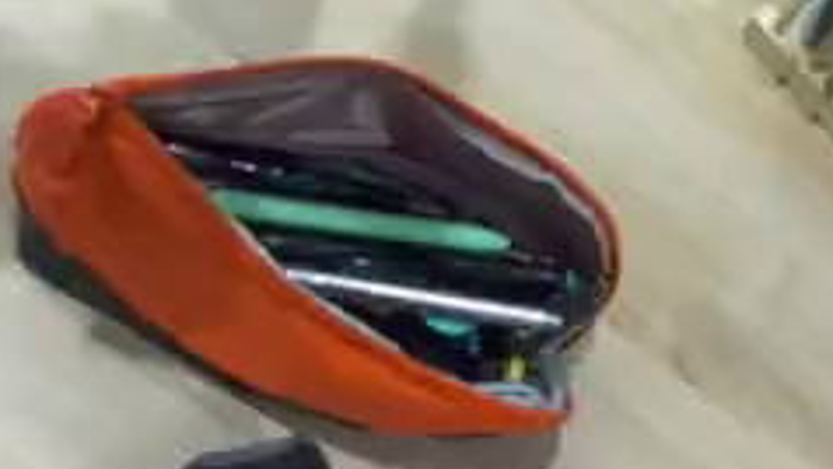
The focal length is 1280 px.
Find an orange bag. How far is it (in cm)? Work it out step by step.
Pixel: (131, 239)
Opposite edges: (27, 115), (590, 328)
Span in pixels = √((590 − 27)² + (328 − 115)²) = 602 px
Actual span ≈ 21.7 cm
Depth = focal length × actual span / span in pixels = 1280 × 21.7 / 602 = 46.1 cm
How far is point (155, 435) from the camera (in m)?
0.49
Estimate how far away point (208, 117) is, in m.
0.45
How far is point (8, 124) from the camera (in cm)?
50.8
